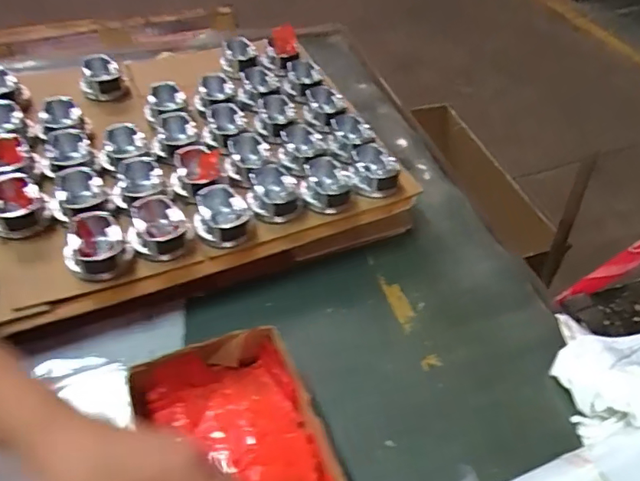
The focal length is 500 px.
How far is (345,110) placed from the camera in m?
0.752

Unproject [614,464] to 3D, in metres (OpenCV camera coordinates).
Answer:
(0.285, 0.217, 0.488)

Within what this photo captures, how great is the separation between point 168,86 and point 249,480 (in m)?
0.576

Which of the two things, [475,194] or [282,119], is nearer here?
[282,119]

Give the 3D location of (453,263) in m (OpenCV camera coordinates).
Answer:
(0.188, 0.032, 0.711)

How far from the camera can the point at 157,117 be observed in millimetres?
732

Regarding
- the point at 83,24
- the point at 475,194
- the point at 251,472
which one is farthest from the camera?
the point at 83,24

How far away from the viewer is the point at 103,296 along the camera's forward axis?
0.573m

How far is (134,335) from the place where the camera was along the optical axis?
23.75 inches

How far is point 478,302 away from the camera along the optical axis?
67.1 centimetres

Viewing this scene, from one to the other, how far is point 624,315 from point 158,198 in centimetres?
61.9

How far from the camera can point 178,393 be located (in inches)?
19.75

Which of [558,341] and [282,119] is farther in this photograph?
[282,119]

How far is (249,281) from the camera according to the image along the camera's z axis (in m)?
0.650

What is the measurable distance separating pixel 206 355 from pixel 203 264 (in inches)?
5.47

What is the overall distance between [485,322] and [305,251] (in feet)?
0.821

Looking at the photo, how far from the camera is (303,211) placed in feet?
2.170

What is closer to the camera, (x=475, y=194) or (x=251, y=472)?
(x=251, y=472)

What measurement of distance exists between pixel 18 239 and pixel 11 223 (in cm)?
3.8

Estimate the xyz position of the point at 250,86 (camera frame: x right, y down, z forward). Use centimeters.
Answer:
(-11.0, -24.6, 80.3)

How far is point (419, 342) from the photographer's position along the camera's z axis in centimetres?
63.0

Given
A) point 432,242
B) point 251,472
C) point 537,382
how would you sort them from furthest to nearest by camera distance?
point 432,242 → point 537,382 → point 251,472

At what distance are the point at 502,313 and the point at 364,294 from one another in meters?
0.181
